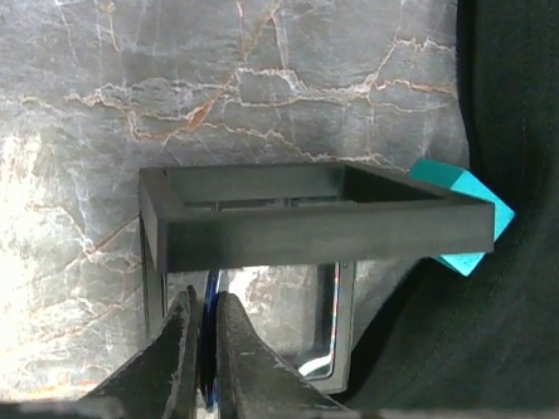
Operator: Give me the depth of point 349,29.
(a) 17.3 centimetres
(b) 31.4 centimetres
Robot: (a) 17.3 centimetres
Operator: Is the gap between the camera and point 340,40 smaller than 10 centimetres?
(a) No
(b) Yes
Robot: (a) No
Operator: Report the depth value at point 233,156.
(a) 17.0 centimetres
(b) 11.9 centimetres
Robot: (a) 17.0 centimetres
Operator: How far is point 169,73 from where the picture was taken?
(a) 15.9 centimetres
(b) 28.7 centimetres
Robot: (a) 15.9 centimetres
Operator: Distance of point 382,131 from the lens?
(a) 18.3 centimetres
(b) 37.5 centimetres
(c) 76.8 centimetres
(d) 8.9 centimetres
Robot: (a) 18.3 centimetres
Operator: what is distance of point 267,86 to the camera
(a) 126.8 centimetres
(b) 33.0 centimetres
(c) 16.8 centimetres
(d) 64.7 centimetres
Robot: (c) 16.8 centimetres
